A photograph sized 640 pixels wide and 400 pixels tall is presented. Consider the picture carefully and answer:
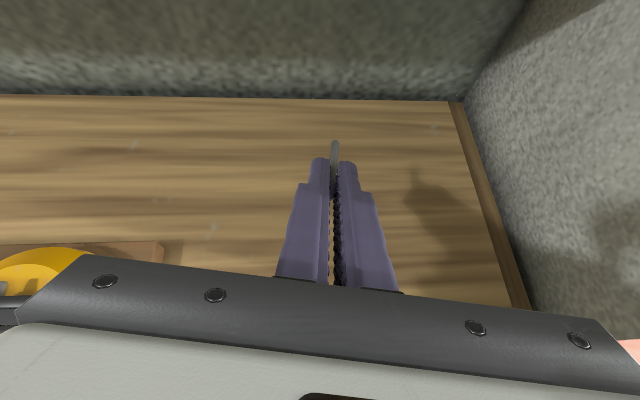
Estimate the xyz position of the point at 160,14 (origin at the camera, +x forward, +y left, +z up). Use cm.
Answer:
(30.4, 15.0, 17.5)

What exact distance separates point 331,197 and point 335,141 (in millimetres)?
45

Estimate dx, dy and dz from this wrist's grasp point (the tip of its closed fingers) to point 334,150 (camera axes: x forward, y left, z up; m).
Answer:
(0.013, -0.002, 0.019)

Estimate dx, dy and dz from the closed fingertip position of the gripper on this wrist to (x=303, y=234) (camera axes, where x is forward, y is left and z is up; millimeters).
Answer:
(-89, 14, -27)

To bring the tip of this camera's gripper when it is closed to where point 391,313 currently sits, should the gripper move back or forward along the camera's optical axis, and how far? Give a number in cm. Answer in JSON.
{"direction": "back", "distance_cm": 13.4}

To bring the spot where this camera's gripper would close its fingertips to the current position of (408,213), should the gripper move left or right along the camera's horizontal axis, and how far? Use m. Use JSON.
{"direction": "right", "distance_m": 0.084}

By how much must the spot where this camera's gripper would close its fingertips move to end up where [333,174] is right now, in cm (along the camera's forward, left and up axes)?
(0.4, -0.1, 0.2)

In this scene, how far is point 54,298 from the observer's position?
2.54 inches

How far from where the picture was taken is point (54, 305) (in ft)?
0.21

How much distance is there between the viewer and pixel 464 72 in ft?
1.28

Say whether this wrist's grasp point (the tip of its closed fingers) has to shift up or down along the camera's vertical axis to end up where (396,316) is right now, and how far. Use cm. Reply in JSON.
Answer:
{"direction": "down", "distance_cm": 4.1}

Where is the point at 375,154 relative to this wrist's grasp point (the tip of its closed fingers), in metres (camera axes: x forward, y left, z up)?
(0.156, -0.055, 0.036)

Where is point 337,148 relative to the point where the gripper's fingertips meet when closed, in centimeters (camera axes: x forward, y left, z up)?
(1.5, -0.4, 2.1)

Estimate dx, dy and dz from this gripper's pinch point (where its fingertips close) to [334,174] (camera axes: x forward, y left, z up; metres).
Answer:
(0.004, -0.002, 0.002)

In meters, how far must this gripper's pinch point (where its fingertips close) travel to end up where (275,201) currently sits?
0.13

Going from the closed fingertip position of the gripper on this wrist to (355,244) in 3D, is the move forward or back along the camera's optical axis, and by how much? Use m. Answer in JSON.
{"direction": "back", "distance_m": 0.091}

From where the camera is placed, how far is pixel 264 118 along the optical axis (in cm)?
37.4

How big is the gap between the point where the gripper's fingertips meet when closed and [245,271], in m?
0.14
